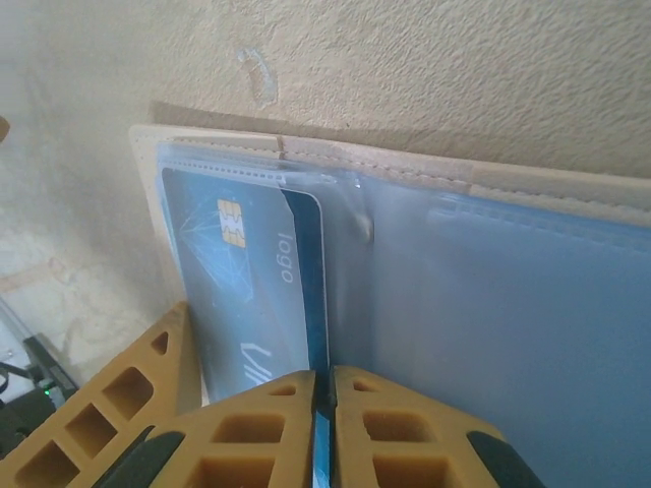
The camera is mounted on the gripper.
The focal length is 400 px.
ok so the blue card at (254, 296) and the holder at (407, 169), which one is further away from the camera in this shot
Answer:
the blue card
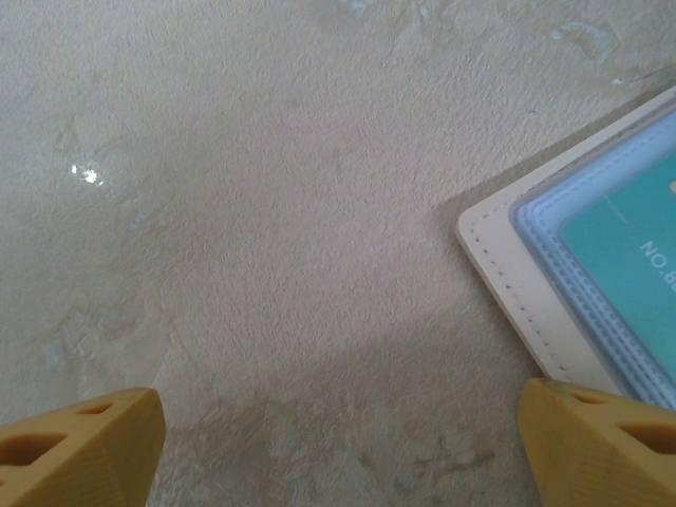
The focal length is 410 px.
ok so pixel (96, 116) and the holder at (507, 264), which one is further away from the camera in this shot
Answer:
pixel (96, 116)
